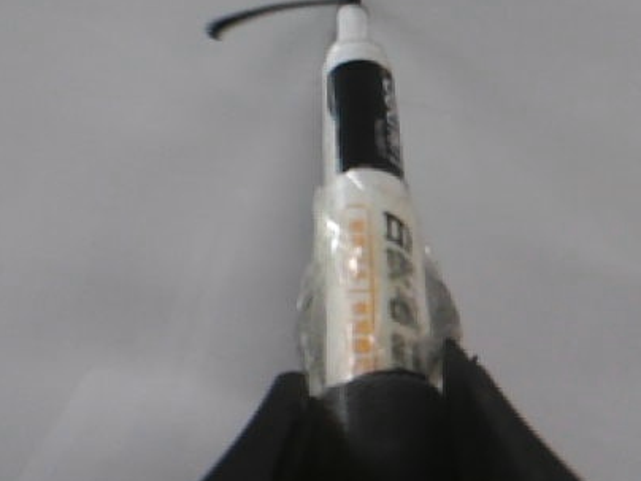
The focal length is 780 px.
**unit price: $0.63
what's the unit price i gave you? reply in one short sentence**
the unit price is $0.63.

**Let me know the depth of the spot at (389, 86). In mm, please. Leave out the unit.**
156

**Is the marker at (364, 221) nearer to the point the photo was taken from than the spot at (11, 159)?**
Yes

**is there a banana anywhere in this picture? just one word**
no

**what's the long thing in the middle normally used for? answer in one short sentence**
it's normally used for writing or drawing.

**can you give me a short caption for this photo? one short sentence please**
a taped-up marker points at a dark curved line on a plain grey surface.

